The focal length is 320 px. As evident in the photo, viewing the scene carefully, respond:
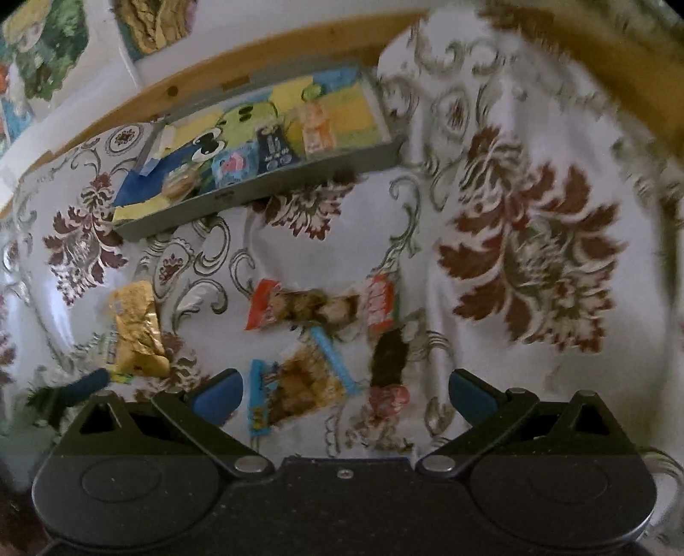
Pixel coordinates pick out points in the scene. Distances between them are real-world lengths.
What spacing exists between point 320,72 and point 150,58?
1.121 feet

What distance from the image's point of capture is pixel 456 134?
286 millimetres

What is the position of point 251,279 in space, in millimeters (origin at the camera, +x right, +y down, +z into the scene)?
(-96, -17, 316)

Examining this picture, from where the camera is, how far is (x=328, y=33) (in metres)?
0.373

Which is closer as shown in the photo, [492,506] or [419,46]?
[492,506]

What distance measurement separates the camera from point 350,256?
0.301 m

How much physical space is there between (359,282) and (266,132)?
0.229 m

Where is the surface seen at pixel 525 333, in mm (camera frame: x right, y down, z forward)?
(128, 27, 202)

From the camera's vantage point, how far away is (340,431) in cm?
21.7

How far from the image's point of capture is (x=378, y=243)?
11.81 inches

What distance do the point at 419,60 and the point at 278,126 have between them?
0.198 meters

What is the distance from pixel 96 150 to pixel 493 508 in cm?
59.9

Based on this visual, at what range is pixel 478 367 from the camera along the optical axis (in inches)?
8.05

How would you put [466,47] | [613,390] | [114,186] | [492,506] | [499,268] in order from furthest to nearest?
[114,186] > [466,47] > [499,268] > [613,390] > [492,506]

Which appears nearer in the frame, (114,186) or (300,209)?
(300,209)

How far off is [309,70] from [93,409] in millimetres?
522

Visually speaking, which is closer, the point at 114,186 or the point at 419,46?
the point at 419,46

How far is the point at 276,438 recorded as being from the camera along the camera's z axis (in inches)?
8.81

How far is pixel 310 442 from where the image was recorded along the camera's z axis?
21.6cm

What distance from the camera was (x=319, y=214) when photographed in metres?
0.302

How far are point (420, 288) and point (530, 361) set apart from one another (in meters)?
0.114

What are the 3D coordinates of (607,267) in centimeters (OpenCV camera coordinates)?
(17.0, -1.8, 15.5)

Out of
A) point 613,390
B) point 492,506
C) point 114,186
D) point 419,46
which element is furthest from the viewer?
point 114,186
